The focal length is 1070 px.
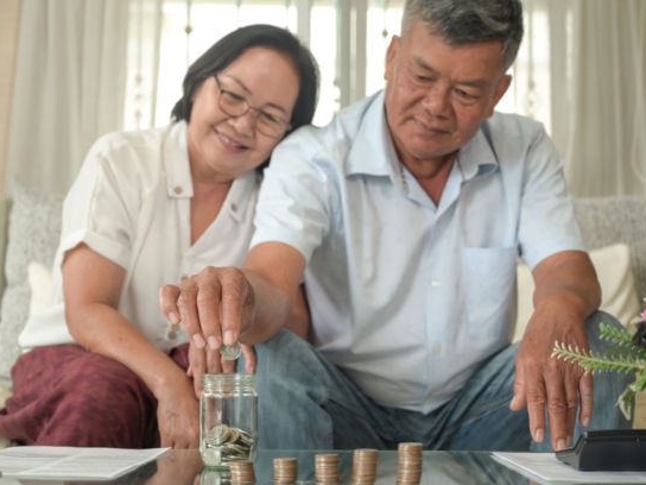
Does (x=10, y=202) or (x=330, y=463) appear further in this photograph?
(x=10, y=202)

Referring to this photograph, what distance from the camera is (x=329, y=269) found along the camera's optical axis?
1.84 meters

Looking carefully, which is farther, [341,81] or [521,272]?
[341,81]

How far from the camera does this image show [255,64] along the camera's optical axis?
2.00 m

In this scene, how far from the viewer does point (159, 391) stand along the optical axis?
1.68m

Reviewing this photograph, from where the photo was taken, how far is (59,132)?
3.15 metres

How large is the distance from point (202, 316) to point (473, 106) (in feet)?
2.37

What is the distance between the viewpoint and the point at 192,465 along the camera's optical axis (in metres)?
1.23

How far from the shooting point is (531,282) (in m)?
2.50

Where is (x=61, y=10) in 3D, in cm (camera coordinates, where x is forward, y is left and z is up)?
(320, 78, 69)

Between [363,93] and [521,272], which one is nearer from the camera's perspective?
[521,272]

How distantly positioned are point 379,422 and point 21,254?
1.13 metres

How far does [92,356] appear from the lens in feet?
5.86

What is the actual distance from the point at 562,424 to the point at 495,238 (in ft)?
1.91

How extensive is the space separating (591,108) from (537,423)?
2083mm

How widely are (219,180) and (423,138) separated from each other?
17.4 inches

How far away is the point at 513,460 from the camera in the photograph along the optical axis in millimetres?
1251

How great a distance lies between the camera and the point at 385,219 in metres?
1.86

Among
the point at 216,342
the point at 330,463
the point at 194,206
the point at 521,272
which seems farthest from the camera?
the point at 521,272

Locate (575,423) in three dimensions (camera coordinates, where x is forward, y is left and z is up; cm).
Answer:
(148, -35, -25)

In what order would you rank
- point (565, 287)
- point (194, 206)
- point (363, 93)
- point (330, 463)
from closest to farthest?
point (330, 463), point (565, 287), point (194, 206), point (363, 93)

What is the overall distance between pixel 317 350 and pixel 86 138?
1588mm

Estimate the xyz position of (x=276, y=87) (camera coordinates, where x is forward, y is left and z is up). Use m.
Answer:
(1.98, 0.09, 0.29)
